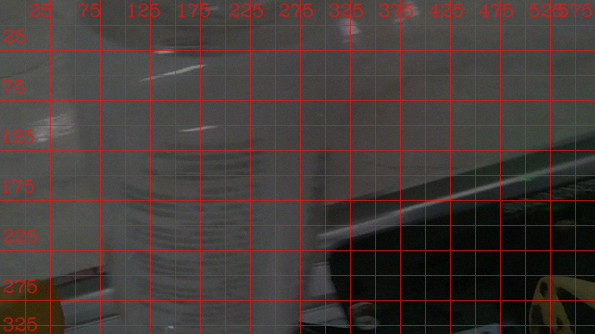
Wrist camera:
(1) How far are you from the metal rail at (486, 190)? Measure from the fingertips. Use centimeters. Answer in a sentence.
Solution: The gap is 13.2 cm.
